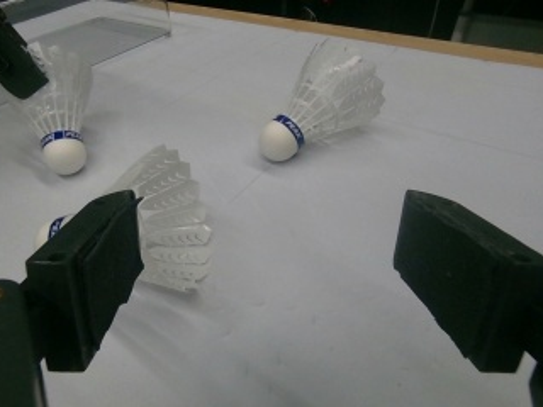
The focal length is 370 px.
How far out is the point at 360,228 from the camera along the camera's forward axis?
7.65 inches

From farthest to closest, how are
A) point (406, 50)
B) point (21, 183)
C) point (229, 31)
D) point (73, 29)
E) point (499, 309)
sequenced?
point (229, 31) → point (406, 50) → point (73, 29) → point (21, 183) → point (499, 309)

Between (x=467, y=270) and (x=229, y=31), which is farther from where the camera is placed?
(x=229, y=31)

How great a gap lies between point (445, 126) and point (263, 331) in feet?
0.659

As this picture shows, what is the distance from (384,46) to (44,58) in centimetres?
31.4

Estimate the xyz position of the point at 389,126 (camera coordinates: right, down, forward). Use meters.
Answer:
(0.083, -0.055, 0.269)

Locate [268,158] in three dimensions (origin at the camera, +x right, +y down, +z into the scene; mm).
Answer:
(-2, -28, 234)

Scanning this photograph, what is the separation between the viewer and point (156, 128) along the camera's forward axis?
0.274 meters

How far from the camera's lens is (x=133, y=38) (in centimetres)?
39.7

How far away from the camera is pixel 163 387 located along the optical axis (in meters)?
0.134

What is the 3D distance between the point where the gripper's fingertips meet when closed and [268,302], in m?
0.061

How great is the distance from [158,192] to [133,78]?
0.751 ft

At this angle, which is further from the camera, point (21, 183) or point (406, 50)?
point (406, 50)

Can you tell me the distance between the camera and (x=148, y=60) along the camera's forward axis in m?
0.378

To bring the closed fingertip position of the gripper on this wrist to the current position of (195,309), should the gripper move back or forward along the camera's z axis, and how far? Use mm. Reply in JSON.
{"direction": "forward", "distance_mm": 46}

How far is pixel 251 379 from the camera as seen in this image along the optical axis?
137mm

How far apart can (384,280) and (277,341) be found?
0.186ft

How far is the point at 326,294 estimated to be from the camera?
16.5cm

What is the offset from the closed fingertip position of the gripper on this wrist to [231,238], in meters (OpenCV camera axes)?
(-0.019, 0.011, 0.077)

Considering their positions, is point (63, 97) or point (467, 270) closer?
point (467, 270)

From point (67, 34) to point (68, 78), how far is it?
0.130 m

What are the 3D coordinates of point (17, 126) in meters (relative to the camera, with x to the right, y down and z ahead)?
(-0.205, -0.063, 0.280)

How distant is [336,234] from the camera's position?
0.627ft

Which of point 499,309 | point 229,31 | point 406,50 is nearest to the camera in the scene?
point 499,309

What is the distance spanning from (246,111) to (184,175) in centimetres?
14.2

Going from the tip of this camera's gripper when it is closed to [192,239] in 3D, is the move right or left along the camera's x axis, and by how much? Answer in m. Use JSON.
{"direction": "left", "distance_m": 0.034}

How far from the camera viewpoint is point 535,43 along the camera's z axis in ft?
4.417
